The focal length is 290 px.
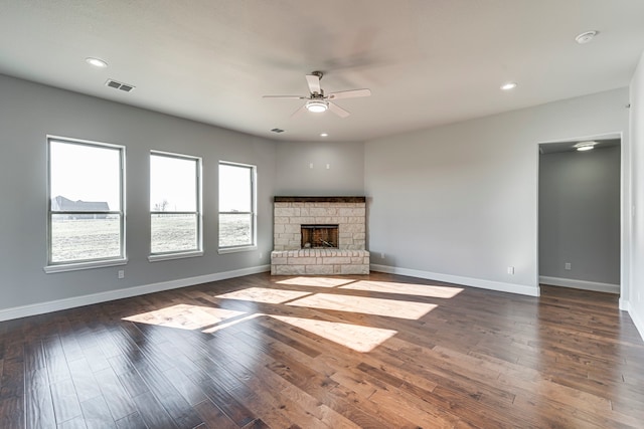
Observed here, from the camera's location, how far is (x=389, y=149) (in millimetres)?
6301

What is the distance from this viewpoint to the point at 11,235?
350 centimetres

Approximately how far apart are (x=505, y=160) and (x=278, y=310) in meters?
4.34

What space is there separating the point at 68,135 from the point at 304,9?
3.71m

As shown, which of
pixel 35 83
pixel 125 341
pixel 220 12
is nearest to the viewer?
pixel 220 12

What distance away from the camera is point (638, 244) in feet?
10.3

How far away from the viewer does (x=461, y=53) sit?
116 inches

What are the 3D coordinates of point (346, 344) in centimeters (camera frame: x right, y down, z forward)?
(25, 129, 287)

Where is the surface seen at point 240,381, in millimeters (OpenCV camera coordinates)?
(-629, 1296, 2236)

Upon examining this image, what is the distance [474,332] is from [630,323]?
195cm

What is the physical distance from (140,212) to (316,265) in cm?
336

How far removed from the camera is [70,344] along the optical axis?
286 cm

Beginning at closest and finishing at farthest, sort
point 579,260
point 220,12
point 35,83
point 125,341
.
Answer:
point 220,12
point 125,341
point 35,83
point 579,260

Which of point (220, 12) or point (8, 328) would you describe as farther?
point (8, 328)

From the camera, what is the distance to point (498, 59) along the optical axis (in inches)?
121

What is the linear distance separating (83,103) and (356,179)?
5.04m

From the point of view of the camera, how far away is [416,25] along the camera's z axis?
2512 mm

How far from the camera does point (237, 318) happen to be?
11.6 feet

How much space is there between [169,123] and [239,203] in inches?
78.3

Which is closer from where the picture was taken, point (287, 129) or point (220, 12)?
point (220, 12)

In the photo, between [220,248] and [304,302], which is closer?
[304,302]

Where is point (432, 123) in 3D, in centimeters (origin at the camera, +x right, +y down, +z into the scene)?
(203, -169, 532)

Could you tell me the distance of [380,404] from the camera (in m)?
1.96
